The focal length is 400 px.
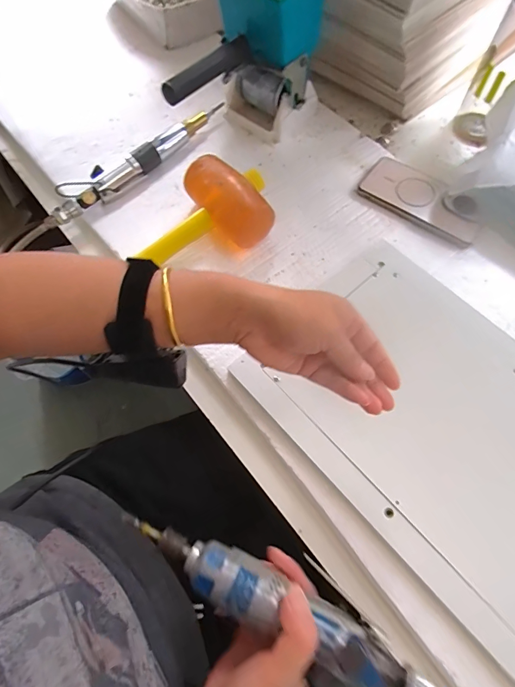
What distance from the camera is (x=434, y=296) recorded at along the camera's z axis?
46.8cm

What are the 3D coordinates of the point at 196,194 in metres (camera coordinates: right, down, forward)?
(-0.075, -0.184, 0.490)

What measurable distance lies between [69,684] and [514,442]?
0.438 meters

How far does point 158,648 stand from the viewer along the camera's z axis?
0.310 metres

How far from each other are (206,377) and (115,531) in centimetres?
17.9

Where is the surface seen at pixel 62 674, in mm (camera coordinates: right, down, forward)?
(-99, 169, 202)

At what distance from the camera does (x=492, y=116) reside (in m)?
0.557

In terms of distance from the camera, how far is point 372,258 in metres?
0.487

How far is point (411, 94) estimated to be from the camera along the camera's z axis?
58.5 centimetres

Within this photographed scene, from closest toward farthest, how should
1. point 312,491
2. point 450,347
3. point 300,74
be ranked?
point 312,491 → point 450,347 → point 300,74

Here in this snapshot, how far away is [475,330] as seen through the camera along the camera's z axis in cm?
45.5

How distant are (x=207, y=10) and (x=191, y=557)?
0.784m

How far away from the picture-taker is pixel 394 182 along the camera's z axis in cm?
54.1

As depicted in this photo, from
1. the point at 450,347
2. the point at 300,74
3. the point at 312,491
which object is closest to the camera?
the point at 312,491

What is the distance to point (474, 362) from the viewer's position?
17.87 inches

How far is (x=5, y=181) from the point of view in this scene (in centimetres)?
66.3

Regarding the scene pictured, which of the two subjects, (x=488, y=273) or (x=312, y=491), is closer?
(x=312, y=491)

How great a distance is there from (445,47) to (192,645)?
80.1cm

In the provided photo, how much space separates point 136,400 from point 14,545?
3.788 feet

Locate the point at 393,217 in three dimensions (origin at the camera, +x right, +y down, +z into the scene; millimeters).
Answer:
(181, -167, 525)

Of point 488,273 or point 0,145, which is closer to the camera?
point 488,273

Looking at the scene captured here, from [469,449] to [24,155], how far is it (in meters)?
0.736

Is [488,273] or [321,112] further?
[321,112]
